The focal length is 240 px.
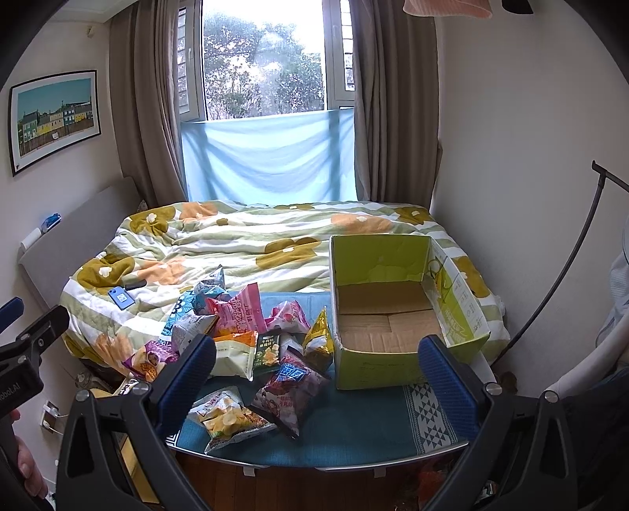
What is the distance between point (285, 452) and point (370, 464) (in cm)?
12.5

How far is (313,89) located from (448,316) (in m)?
1.522

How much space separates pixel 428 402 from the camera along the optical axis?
322mm

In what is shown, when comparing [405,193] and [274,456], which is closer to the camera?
[274,456]

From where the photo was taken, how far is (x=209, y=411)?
0.912ft

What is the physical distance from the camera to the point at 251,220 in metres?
1.222

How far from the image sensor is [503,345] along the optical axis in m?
0.596

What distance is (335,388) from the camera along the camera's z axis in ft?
1.206

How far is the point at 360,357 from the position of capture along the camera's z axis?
0.959 feet

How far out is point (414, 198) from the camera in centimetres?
149.6

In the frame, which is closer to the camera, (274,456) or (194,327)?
(274,456)

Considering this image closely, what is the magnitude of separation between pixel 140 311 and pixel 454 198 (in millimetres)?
1641

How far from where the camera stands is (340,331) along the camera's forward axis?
17.89 inches

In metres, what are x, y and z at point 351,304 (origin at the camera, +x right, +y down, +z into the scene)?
(0.078, 0.079, 0.518)

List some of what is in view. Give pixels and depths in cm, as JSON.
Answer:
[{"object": "small dark green packet", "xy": [269, 352], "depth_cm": 38.3}, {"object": "green cardboard box", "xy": [393, 358], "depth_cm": 28.6}, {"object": "pink bag", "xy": [236, 312], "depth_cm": 43.0}, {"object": "gold pouch", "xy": [319, 339], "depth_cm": 33.9}, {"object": "blue-clothed table", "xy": [353, 424], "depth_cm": 31.1}, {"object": "dark maroon bag", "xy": [292, 388], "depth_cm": 30.5}]

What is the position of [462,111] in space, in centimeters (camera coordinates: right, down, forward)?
(76.7, -82.1, 88.1)

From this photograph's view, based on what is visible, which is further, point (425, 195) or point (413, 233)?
point (425, 195)

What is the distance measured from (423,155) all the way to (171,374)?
1.632 m
